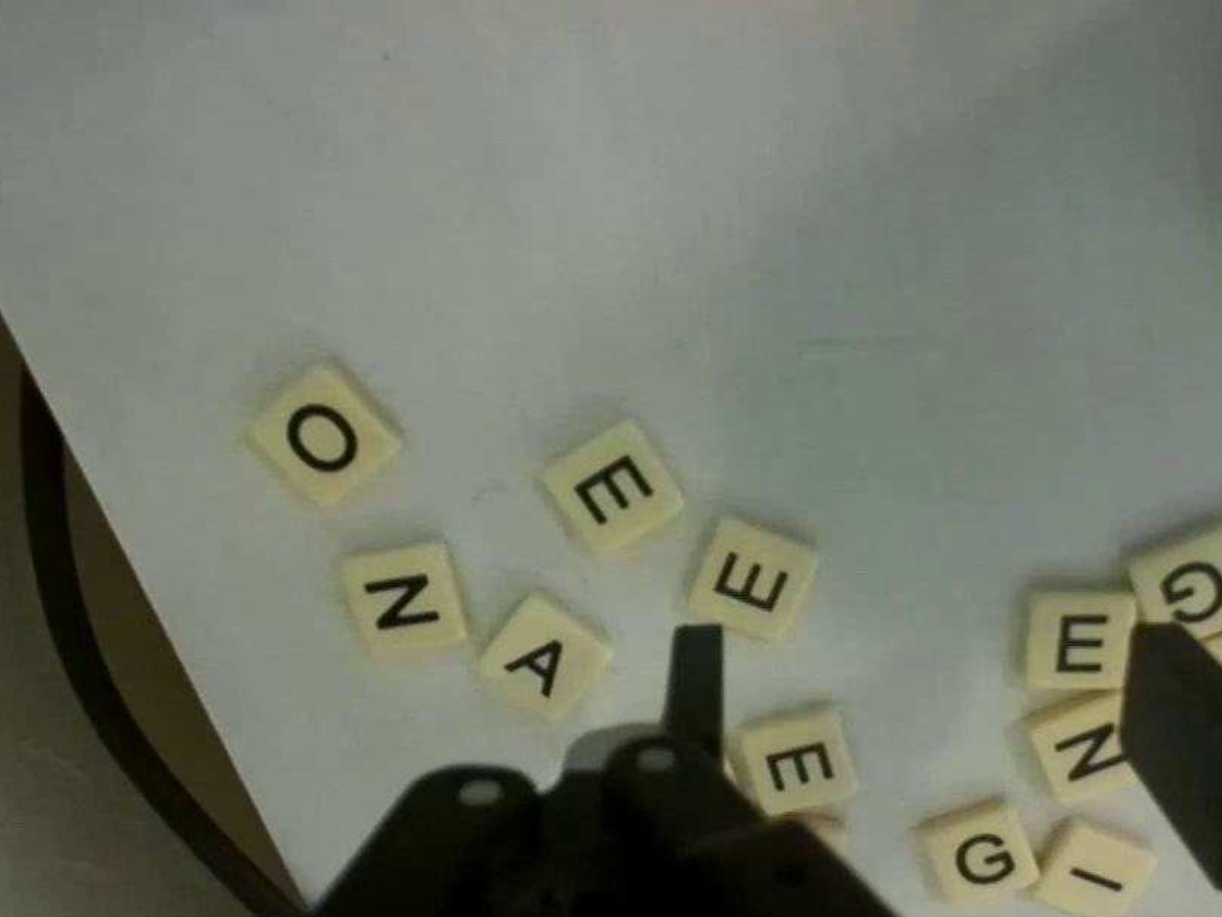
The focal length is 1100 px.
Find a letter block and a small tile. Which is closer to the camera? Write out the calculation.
Letter block: pixel (974, 845), depth ≈ 21.2 cm
Small tile: pixel (325, 438), depth ≈ 18.6 cm
Comparison: 18.6 < 21.2
Answer: small tile
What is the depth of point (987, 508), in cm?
18.9
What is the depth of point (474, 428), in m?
0.19
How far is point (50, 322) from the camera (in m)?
0.18
